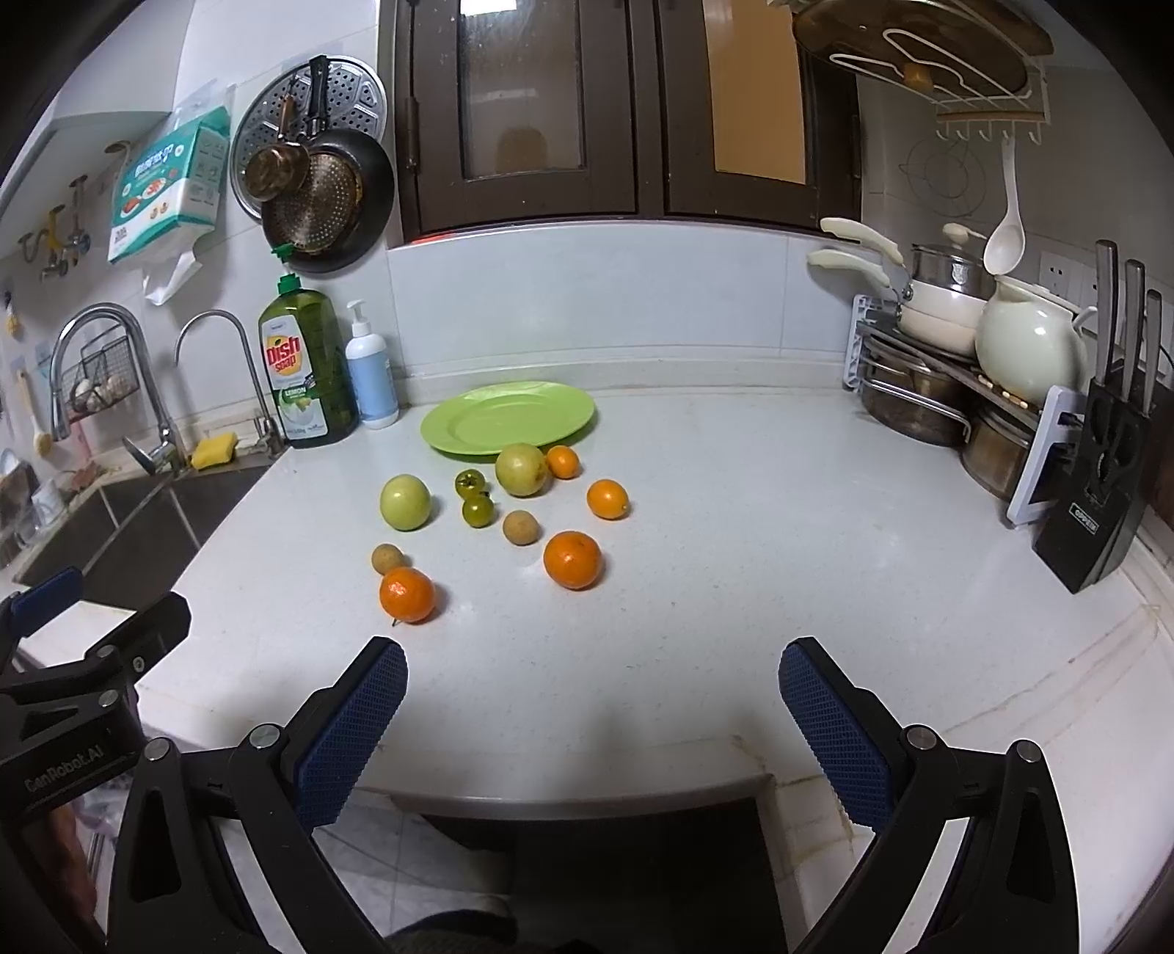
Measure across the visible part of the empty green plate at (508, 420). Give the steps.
True size ≈ 22.4 cm
Edges: (421, 434), (594, 402)
Size in pixels = √((594 - 421)² + (434 - 402)²) = 176 px
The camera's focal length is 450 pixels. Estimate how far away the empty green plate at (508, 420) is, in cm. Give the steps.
Depth = focal length · true size / size in pixels = 450 · 22.4 / 176 = 57.3 cm
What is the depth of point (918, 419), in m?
0.505
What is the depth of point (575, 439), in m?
0.531
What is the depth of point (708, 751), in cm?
21.7
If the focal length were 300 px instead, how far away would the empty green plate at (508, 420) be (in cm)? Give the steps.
Depth = focal length · true size / size in pixels = 300 · 22.4 / 176 = 38.2 cm
